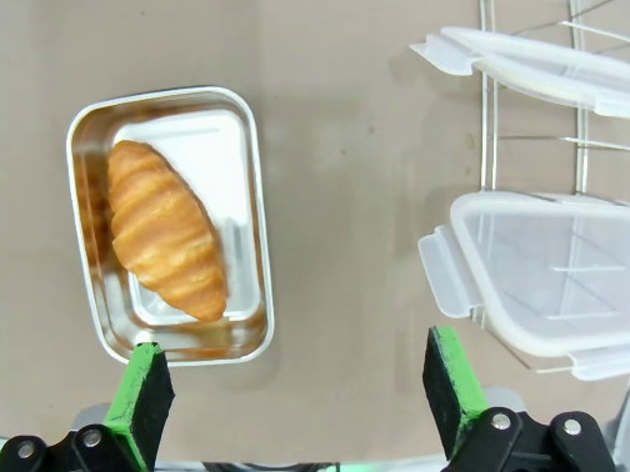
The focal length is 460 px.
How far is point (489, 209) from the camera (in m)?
0.286
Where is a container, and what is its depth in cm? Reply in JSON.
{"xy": [203, 127], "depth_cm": 32.0}
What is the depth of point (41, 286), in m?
0.352
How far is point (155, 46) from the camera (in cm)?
31.0
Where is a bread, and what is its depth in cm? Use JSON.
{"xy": [166, 242], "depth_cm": 29.5}
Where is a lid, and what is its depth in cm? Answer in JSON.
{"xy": [571, 274], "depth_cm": 24.9}
